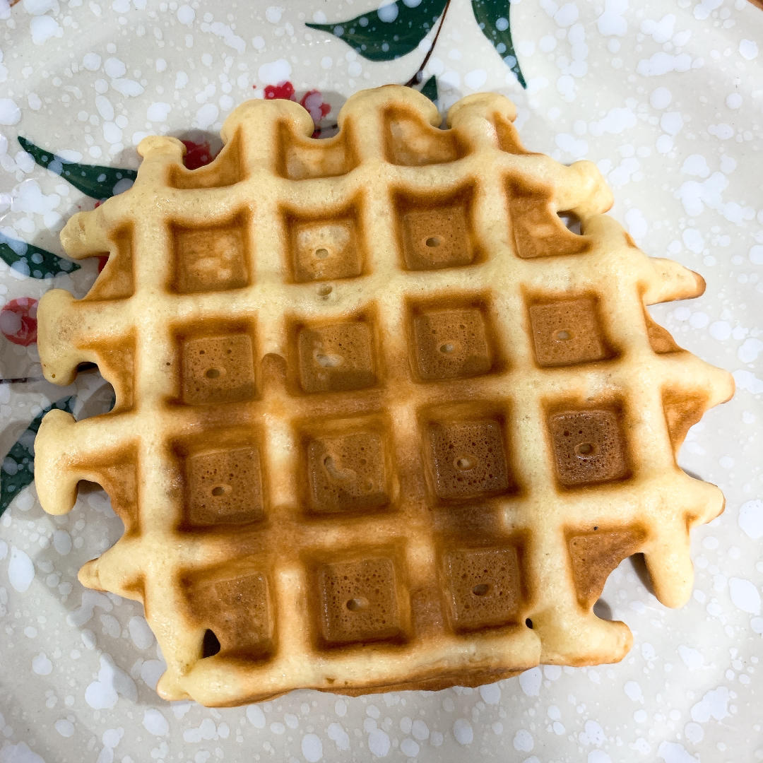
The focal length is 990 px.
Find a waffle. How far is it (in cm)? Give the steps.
Pixel: (372, 400)
Edge pixels: (41, 342), (719, 492)
Size in pixels = sqrt((719 - 41)^2 + (492 - 342)^2) = 694 px
Physical size: about 16.0 cm
Depth = focal length * physical size / size in pixels = 990 * 16.0 / 694 = 22.8 cm
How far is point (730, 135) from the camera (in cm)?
26.2
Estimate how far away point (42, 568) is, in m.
0.25
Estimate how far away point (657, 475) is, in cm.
22.3
